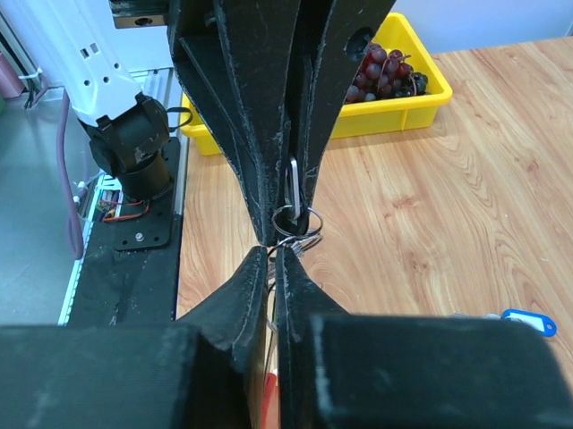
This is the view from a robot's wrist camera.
1. please estimate depth for point x=196, y=139
53.5 centimeters
2. please estimate depth for point x=513, y=211
47.2 centimeters
3. please estimate depth for point x=333, y=94
10.9 centimeters
4. please estimate depth for point x=7, y=307
42.9 centimeters
5. please estimate depth for point x=79, y=267
45.8 centimeters
6. please estimate depth for point x=177, y=29
11.6 centimeters
